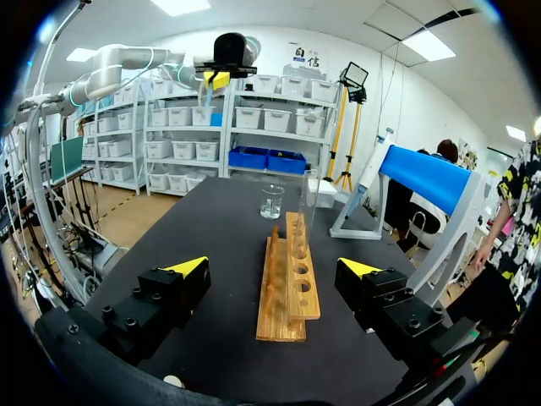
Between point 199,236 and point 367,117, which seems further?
point 367,117

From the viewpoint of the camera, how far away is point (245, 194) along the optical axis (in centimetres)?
66.3

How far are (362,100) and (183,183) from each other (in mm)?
2349

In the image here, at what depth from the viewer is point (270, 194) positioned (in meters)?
0.48

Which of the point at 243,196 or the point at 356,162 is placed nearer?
the point at 243,196

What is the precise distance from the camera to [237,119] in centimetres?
178.4

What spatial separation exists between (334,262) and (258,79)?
6.435 feet

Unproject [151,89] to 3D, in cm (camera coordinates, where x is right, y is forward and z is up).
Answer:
(-161.8, 161.0, 144.0)

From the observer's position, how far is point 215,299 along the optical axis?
0.24 metres

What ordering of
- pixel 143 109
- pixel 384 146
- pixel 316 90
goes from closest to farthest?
pixel 384 146 → pixel 316 90 → pixel 143 109

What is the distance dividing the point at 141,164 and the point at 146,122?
761mm

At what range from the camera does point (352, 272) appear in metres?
0.08

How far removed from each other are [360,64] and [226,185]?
8.662 feet

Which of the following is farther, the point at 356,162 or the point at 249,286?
the point at 356,162

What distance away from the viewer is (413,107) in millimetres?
2003

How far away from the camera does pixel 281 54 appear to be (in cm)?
185.6

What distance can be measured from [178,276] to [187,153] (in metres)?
2.22

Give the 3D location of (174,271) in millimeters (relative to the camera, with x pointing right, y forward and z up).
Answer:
(-48, 70, -35)

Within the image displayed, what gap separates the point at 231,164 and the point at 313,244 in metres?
1.68

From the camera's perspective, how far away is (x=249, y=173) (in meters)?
2.28

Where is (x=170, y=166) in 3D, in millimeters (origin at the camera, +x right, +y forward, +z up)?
(-1572, 2350, 485)

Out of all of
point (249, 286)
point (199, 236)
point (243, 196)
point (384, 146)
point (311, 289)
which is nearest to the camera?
point (311, 289)

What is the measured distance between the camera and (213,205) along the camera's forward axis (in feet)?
1.80
